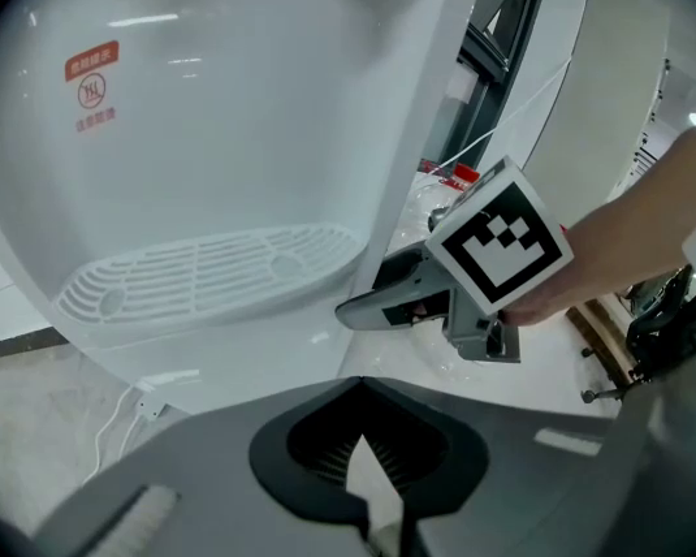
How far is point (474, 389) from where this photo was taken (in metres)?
0.508

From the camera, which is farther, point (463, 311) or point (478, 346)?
point (478, 346)

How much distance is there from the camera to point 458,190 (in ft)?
1.325

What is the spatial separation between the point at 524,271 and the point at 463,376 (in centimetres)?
62.2

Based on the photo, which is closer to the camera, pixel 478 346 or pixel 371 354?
pixel 478 346

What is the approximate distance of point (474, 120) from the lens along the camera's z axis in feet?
2.608

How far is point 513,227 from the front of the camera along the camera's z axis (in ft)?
0.262

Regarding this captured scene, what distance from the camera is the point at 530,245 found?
0.254 ft

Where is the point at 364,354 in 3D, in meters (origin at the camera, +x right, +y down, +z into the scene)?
(0.048, 0.228, 0.560)

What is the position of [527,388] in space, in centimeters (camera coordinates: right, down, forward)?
(67.5, 42.0, 50.8)

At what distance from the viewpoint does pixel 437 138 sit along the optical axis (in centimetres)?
101.4

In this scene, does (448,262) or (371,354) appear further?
(371,354)

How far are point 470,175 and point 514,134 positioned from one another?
0.757 m

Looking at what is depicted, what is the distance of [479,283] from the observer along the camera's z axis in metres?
0.102

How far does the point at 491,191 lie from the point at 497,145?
1.183 m

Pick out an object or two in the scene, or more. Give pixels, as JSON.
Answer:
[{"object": "small red label", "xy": [90, 87]}, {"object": "white water dispenser", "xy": [200, 124]}, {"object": "ribbed drip tray", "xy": [200, 273]}]

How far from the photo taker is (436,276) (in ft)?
0.432

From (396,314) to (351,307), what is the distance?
4.4cm
